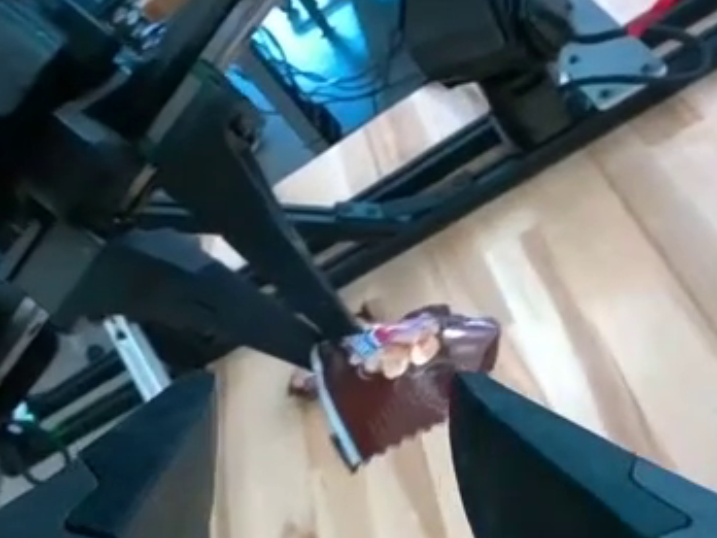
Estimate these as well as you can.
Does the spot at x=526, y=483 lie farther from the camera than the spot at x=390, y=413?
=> no
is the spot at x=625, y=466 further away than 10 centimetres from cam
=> no
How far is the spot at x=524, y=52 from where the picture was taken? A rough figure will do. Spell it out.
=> forty-five centimetres
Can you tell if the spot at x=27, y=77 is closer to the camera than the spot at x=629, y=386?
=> yes
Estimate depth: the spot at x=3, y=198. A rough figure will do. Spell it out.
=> fifteen centimetres
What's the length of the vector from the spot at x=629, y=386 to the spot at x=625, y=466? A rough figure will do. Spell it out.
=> thirty-five centimetres
